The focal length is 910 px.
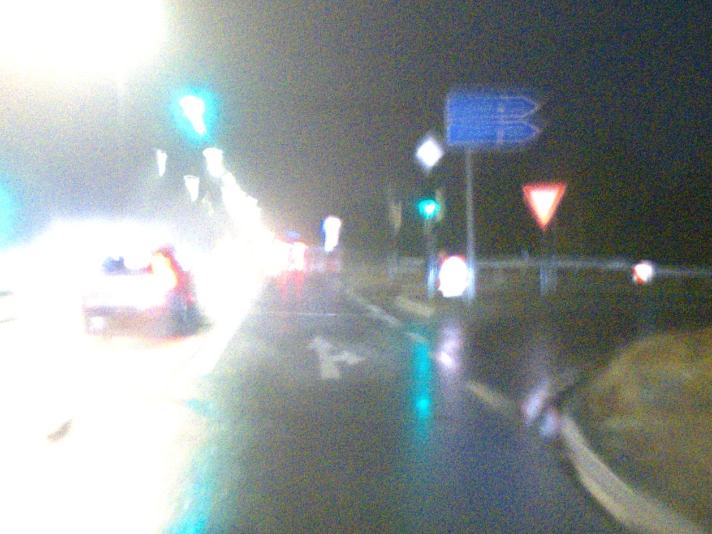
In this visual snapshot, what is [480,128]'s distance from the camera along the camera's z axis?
25.1 m

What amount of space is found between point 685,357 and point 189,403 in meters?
5.86

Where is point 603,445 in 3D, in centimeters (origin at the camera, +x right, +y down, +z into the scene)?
(179, 123, 670)

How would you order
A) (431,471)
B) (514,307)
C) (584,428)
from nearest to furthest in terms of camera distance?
1. (431,471)
2. (584,428)
3. (514,307)

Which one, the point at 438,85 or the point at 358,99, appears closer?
the point at 438,85

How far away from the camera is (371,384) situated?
9.95m

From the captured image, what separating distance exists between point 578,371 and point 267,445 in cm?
568

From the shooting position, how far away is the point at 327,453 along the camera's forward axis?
22.5 feet

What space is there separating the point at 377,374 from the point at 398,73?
15.9 meters

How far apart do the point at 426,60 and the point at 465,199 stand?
4169 mm

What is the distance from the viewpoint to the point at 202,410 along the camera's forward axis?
26.9ft

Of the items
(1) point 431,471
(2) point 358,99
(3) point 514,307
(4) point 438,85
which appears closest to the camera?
(1) point 431,471

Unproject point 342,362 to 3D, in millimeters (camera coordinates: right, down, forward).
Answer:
(-165, 1082, 10904)

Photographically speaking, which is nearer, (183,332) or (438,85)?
(183,332)

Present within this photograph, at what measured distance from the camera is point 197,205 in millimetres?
8609

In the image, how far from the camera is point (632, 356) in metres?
11.4

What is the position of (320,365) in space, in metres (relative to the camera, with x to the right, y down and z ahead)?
(-0.44, 1.18, 11.44)

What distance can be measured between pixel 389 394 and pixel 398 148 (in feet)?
59.7

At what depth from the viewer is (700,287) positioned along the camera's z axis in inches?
1288

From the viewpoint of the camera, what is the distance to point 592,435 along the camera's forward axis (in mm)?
6990

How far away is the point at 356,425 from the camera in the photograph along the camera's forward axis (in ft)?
25.5

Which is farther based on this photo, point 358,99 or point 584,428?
point 358,99

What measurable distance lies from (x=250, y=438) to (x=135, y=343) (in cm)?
636
